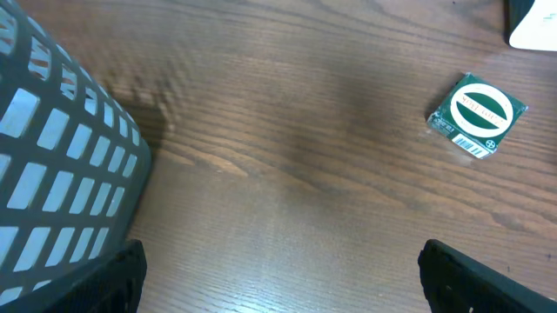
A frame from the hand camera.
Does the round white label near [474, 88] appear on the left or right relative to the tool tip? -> Hmm, right.
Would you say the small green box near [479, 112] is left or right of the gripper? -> Confirmed: right.
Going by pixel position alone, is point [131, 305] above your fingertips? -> No.
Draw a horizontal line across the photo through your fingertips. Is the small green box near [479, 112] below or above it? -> In the photo, the small green box near [479, 112] is above the fingertips.
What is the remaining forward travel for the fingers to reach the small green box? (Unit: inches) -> That'd be 7.6 in.
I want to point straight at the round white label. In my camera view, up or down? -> The answer is up.
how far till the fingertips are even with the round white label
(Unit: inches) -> Estimated 8.3 in.
